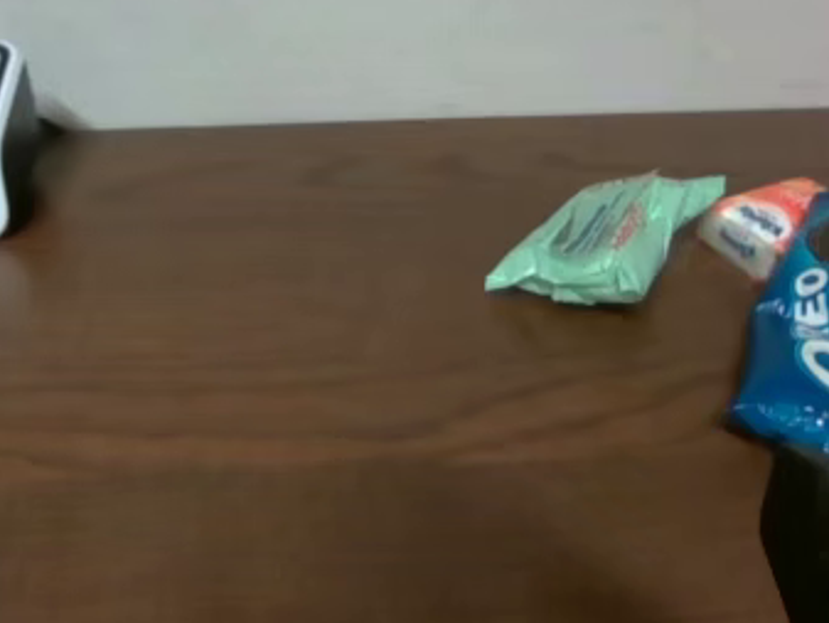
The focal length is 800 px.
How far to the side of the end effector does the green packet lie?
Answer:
right by 0.123m
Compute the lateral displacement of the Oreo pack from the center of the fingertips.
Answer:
right by 0.211m
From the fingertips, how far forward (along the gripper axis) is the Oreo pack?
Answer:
0.228m
